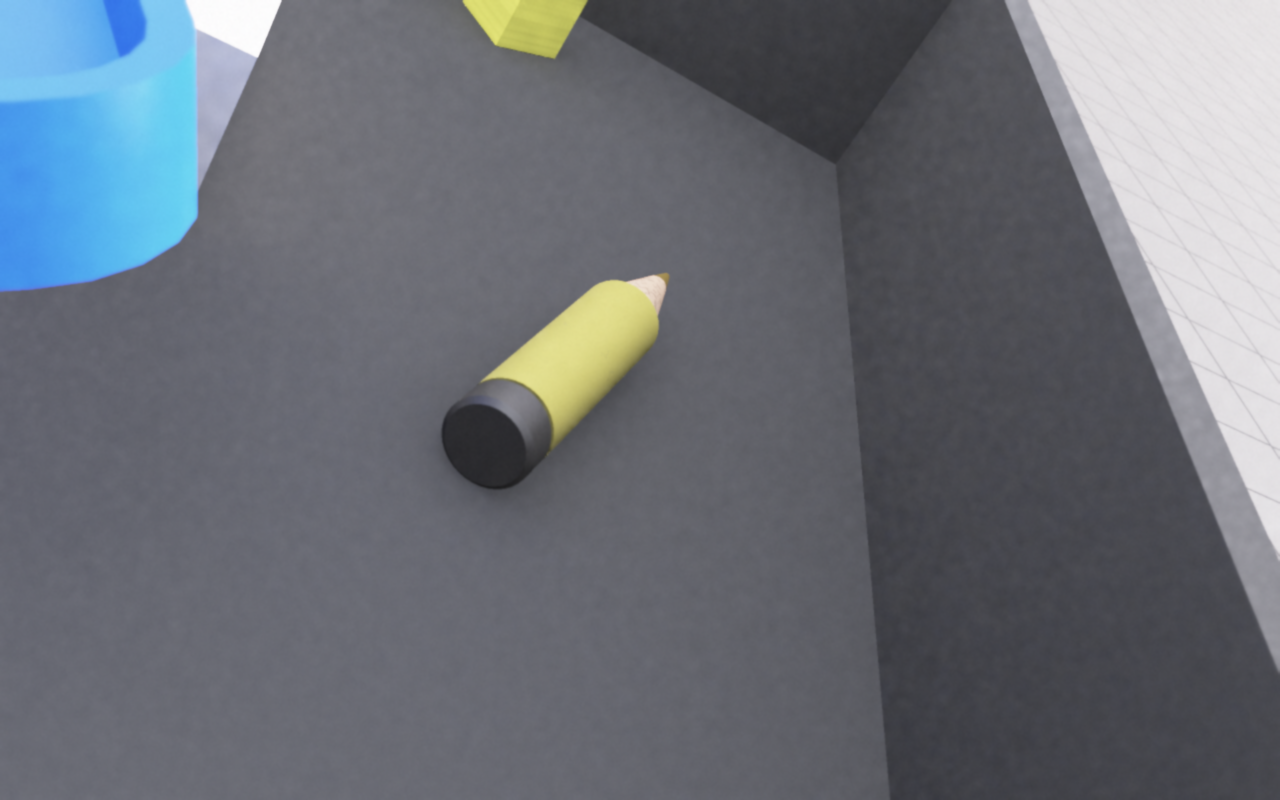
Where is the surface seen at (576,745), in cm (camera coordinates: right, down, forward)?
(-0.9, 4.8, 21.0)

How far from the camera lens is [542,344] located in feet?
0.83

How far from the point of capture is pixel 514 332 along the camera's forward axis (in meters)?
0.28

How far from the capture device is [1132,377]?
0.23 m

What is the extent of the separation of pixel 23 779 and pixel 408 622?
6.0 cm

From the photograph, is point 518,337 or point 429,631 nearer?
point 429,631

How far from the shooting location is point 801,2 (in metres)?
0.42

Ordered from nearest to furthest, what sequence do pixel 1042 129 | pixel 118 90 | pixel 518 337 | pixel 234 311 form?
pixel 118 90 → pixel 234 311 → pixel 518 337 → pixel 1042 129

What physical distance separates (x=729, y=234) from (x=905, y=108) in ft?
0.24

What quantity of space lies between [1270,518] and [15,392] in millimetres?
339

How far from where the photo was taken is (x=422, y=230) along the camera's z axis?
29.2cm

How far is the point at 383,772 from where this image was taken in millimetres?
189

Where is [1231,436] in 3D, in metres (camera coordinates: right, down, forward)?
(0.178, 0.011, 0.453)

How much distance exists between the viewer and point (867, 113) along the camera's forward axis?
1.417ft

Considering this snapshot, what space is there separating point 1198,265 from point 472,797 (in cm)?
46.2

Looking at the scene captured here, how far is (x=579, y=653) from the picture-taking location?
22.4 cm

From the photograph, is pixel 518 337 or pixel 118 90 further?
pixel 518 337
